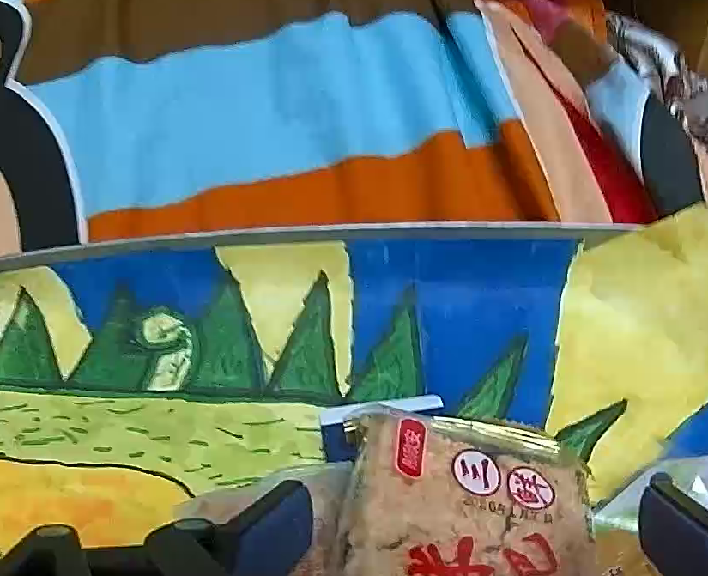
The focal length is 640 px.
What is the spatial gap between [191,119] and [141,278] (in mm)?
88

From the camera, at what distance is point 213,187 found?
0.959 ft

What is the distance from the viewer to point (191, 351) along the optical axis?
0.25 meters

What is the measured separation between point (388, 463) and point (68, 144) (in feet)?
0.75

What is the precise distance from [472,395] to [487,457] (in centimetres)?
5.4

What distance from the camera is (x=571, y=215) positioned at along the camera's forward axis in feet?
0.92

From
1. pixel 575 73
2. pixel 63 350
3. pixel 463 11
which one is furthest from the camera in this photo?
pixel 575 73

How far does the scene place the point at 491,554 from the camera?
0.504ft

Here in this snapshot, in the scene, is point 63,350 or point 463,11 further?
point 463,11

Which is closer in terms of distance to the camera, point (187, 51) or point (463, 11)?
point (187, 51)

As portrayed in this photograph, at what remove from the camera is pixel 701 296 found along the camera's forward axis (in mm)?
238

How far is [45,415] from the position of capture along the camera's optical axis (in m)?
0.23

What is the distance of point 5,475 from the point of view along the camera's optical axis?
0.21 metres

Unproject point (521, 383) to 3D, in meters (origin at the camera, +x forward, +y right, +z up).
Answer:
(0.236, 0.064, -0.037)

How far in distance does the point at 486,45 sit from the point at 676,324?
182 millimetres

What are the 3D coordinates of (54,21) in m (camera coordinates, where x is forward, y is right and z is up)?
(0.303, -0.171, 0.146)

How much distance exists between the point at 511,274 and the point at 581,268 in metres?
0.03

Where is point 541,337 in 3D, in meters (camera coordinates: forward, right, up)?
(0.249, 0.076, -0.020)

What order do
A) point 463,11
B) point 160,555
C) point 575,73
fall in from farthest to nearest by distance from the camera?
point 575,73 → point 463,11 → point 160,555

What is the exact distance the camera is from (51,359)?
0.25m

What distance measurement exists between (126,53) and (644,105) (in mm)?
280

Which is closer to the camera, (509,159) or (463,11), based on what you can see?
(509,159)

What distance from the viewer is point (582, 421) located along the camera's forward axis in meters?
0.22
